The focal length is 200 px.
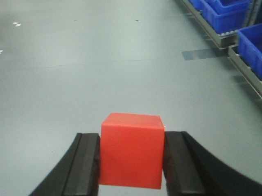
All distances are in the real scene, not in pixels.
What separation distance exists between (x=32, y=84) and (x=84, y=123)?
637mm

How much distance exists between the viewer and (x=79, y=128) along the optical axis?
129.4 centimetres

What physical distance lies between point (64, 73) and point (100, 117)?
1.986ft

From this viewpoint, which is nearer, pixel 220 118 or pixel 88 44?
pixel 220 118

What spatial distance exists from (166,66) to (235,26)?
0.60 metres

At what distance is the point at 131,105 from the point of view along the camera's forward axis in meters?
1.40

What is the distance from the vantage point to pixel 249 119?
1248 mm

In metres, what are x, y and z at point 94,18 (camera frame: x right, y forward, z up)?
(-0.434, 2.441, 0.881)

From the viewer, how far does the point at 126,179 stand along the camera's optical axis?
0.719 feet

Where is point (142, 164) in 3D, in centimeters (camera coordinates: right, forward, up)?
(0.8, 12.8, -4.6)

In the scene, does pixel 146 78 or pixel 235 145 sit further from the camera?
pixel 146 78

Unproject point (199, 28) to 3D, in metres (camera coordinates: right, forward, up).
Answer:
(0.701, 2.080, 0.645)

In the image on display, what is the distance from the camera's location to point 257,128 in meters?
1.20

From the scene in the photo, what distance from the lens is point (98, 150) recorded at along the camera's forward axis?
12.0 centimetres

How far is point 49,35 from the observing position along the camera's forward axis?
2226 mm

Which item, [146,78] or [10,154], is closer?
[10,154]

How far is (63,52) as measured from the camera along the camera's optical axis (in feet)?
6.39

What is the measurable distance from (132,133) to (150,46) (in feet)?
6.09

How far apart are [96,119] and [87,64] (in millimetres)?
640

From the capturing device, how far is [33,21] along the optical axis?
2.49m

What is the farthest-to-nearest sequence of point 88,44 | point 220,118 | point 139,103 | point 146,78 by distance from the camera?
point 88,44 > point 146,78 > point 139,103 > point 220,118

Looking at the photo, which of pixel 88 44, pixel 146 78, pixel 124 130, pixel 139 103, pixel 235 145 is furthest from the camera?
pixel 88 44

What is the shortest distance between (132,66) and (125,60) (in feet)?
0.37
